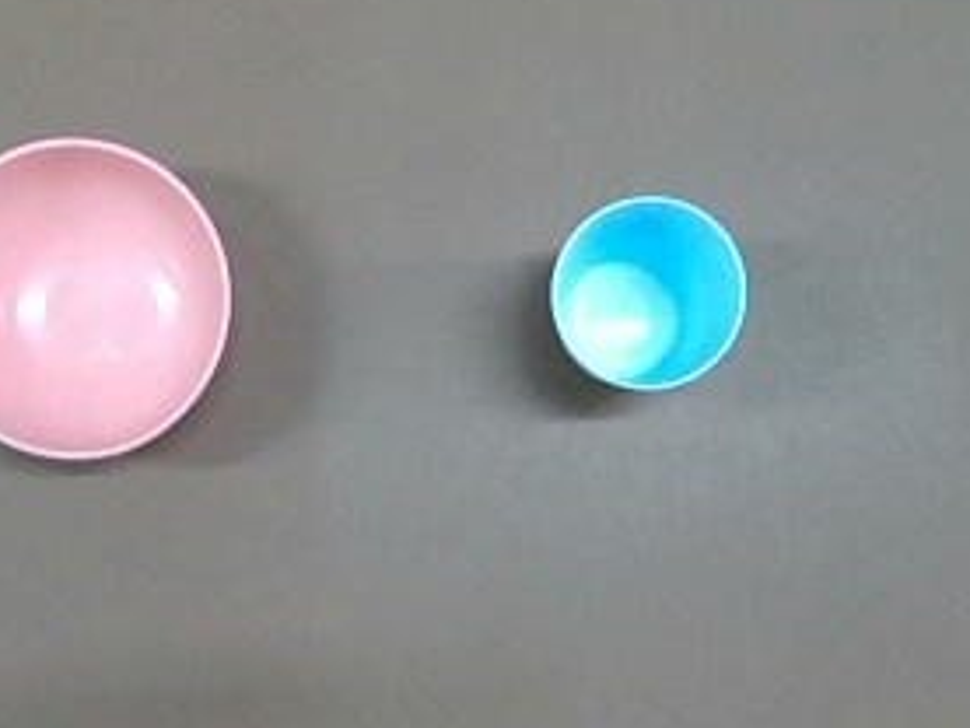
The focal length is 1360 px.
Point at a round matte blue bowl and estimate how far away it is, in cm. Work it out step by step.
Location: (649, 281)
Edge pixels: (649, 197), (649, 390)
Apparent span = 390 − 197 = 193 px
Real span ≈ 8.5 cm
Distance from the camera = focal length × real span / apparent span = 1360 × 8.5 / 193 = 59.9 cm
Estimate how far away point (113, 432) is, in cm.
60.3
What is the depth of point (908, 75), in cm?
60.7
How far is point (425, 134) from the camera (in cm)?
61.5
